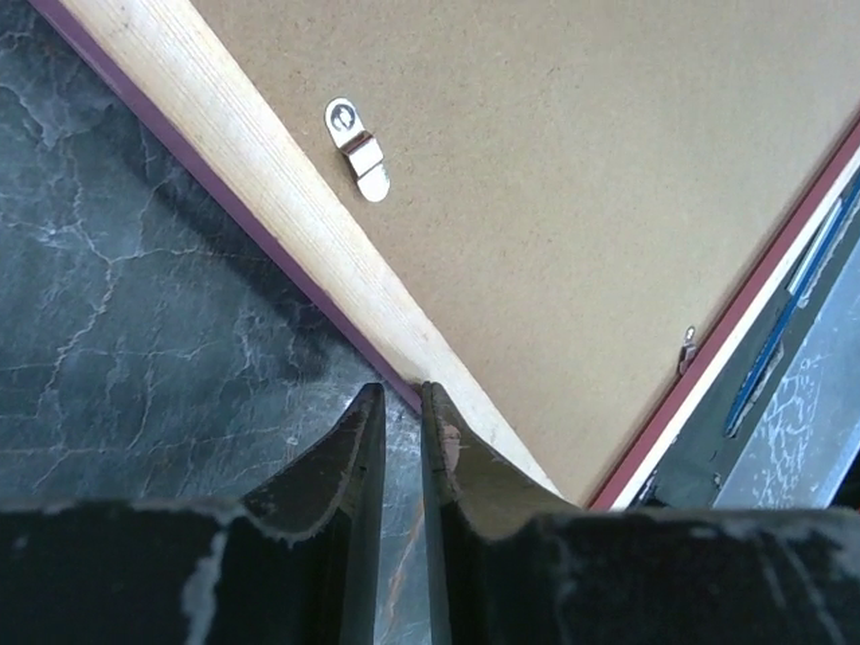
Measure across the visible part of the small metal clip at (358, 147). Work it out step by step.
Real size: about 2.4 cm
Endpoints: (333, 100), (385, 196)
Size in the image = sqrt((385 - 333)^2 + (196 - 100)^2) = 109 px
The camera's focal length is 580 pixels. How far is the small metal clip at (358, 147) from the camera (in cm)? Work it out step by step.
Depth = focal length * real size / size in the image = 580 * 2.4 / 109 = 12.8 cm
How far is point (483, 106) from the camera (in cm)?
14.4
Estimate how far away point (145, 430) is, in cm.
12.6
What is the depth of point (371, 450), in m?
0.104
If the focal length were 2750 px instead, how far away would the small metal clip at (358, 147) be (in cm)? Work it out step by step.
Depth = focal length * real size / size in the image = 2750 * 2.4 / 109 = 60.6 cm
